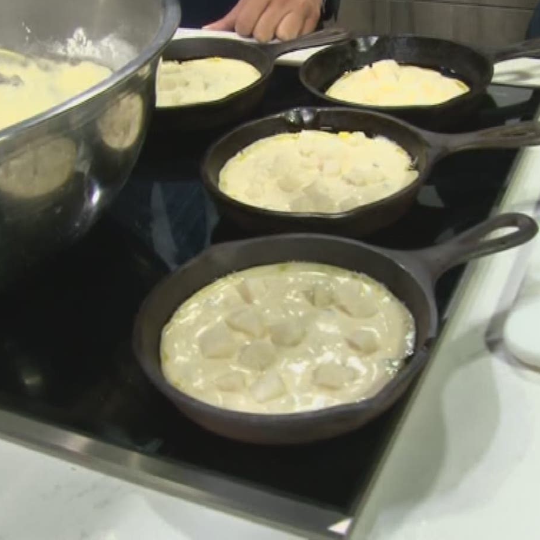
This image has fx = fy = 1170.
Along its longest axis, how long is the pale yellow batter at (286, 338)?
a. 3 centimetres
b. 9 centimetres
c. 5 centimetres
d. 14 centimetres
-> d
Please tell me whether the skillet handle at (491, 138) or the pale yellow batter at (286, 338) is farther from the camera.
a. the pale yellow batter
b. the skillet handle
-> b
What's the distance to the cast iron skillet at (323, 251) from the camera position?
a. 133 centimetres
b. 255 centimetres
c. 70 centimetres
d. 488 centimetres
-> c
